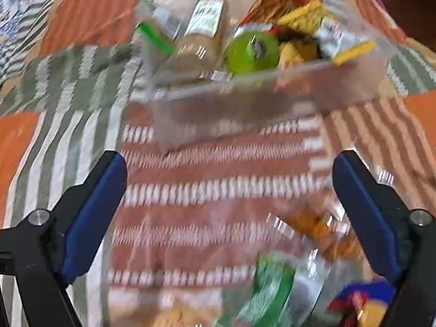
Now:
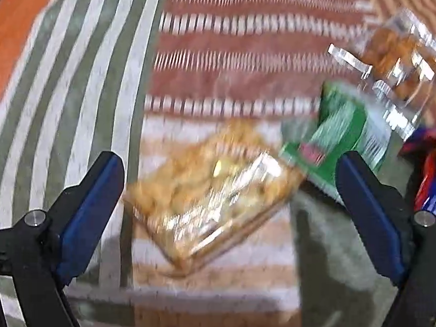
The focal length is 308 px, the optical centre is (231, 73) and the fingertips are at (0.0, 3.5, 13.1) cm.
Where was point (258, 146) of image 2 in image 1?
[192, 325]
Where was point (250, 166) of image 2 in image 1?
out of view
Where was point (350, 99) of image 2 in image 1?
[278, 273]
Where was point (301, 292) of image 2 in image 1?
out of view
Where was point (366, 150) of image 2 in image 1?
[291, 315]
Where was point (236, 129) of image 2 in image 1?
[176, 311]
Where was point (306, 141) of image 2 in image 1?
[235, 316]
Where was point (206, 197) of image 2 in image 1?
out of view
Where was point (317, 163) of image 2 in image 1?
out of view
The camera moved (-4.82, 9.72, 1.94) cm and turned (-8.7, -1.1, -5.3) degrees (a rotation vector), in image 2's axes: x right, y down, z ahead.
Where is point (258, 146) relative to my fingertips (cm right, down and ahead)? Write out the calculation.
In image 1: (192, 325)
Lens distortion: too large to triangulate
Depth by eye ≈ 15.0 cm
Right of the camera = (x - centre x) * depth / focal length = (258 - 231) * 15.0 / 308 = 1.3 cm
Down from the camera = (y - centre y) * depth / focal length = (146 - 73) * 15.0 / 308 = 3.6 cm
From the fingertips = (right, down, depth) - fingertips = (1.3, 3.6, 15.0) - (0.0, 3.5, 13.1) = (1.3, 0.1, 1.9) cm
Between the fingers? no
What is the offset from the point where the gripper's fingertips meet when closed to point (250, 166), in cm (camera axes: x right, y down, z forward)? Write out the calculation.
In image 1: out of view, so can't triangulate
Depth by eye ≈ 14.2 cm
Right of the camera = (x - centre x) * depth / focal length = (250 - 231) * 14.2 / 308 = 0.9 cm
Down from the camera = (y - centre y) * depth / focal length = (166 - 73) * 14.2 / 308 = 4.3 cm
From the fingertips = (right, down, depth) - fingertips = (0.9, 4.3, 14.2) - (0.0, 3.5, 13.1) = (0.9, 0.8, 1.1) cm
Between the fingers? maybe
